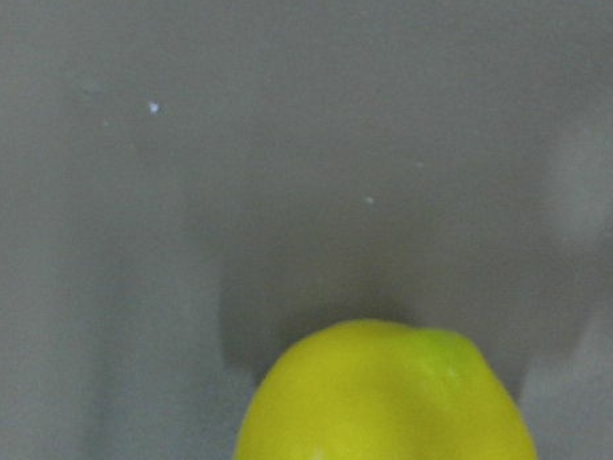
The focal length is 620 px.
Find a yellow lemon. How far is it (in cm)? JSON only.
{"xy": [369, 399], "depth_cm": 11.7}
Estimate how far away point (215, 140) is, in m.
0.146
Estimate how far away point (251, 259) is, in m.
0.155
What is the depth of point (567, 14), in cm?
13.0
